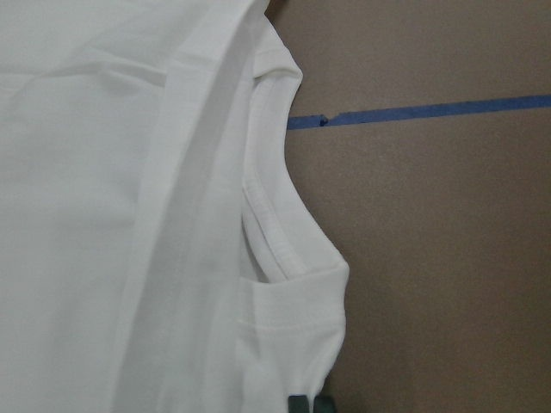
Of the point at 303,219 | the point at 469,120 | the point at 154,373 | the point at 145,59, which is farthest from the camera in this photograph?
the point at 145,59

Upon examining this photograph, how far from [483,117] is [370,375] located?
17.4 centimetres

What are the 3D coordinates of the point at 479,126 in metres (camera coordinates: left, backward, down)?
(-0.126, -0.248, -0.049)

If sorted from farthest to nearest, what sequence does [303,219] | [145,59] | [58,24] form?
[58,24] > [145,59] > [303,219]

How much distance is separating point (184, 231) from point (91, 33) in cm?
20.3

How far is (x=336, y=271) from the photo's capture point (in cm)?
18.2

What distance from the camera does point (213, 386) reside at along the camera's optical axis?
0.551 ft

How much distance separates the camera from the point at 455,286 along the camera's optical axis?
199mm

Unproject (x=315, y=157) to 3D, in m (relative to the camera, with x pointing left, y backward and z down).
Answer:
(-0.023, -0.240, -0.029)

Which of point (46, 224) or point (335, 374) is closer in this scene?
point (335, 374)

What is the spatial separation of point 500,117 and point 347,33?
0.400 ft

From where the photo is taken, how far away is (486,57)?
27.8cm

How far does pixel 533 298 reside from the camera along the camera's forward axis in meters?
0.194

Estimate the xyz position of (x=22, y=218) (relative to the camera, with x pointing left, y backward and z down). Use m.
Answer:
(0.141, -0.221, 0.008)

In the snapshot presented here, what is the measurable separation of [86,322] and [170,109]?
0.422 feet

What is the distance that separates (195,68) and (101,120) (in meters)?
0.069

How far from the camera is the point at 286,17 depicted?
0.305m

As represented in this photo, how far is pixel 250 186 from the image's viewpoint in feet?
0.716

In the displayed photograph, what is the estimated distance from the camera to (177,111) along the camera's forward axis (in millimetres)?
239

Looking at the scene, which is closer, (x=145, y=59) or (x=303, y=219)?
(x=303, y=219)

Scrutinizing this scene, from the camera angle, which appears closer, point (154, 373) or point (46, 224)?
point (154, 373)

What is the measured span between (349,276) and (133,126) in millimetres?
162

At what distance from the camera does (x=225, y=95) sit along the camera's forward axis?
0.808ft
